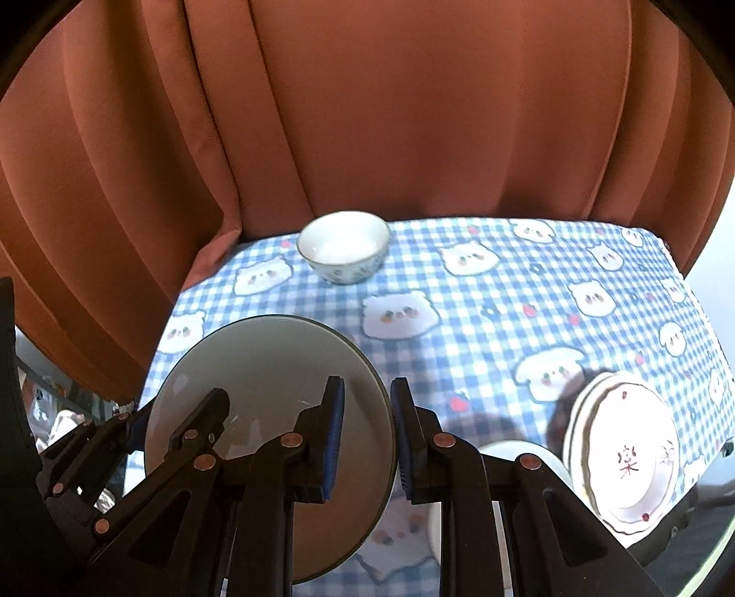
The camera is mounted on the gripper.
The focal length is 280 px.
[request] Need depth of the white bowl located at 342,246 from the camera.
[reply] 412 mm
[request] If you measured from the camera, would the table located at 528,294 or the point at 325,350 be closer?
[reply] The point at 325,350
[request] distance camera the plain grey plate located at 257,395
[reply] 136 mm
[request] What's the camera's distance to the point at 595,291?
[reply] 365 mm
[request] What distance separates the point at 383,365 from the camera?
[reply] 322 mm
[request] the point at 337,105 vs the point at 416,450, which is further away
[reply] The point at 337,105
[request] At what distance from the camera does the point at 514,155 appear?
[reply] 382 mm
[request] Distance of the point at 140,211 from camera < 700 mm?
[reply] Yes
